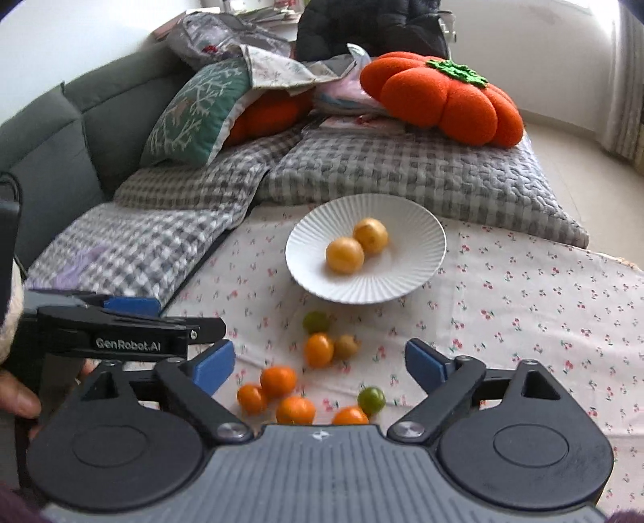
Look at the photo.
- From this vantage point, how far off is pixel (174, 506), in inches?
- Approximately 1.3 inches.
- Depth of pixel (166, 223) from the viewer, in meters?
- Approximately 0.481 meters.
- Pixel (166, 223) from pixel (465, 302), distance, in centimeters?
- Approximately 49.1 centimeters.
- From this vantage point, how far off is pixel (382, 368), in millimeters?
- Approximately 301 millimeters.
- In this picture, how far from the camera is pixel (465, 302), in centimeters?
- Approximately 33.4 centimeters.
